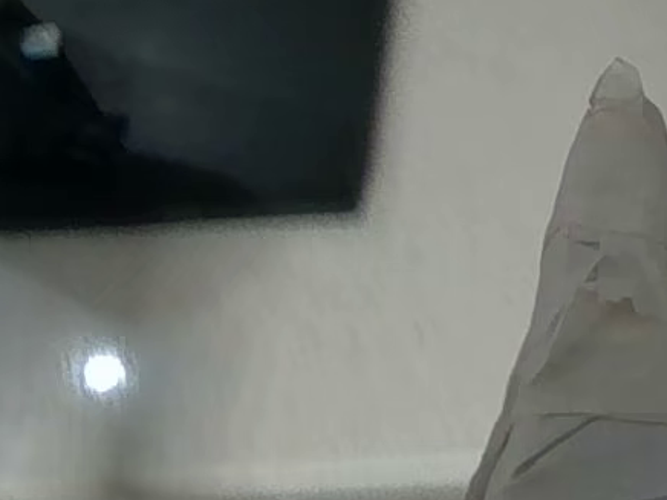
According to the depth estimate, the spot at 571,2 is 53.8 centimeters from the camera.
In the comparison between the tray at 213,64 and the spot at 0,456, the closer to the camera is the spot at 0,456.
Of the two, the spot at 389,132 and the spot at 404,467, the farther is the spot at 389,132.
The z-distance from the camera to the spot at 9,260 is 56.7 centimeters.
